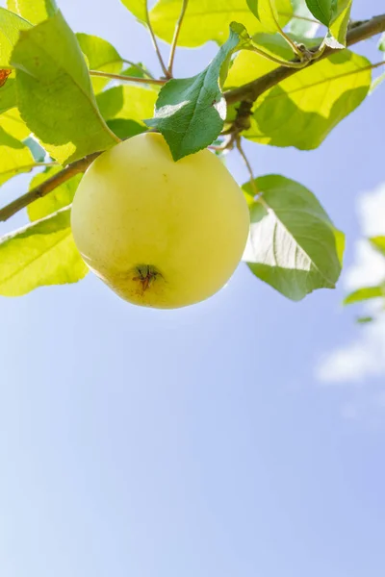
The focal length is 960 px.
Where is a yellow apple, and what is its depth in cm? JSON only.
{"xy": [160, 223], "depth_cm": 37.2}
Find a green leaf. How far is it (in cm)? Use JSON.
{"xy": [58, 92], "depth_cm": 37.1}
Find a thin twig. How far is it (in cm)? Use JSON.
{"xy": [127, 78], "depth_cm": 47.3}
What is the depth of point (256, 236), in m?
0.559
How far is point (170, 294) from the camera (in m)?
0.404
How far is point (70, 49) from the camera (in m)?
0.356
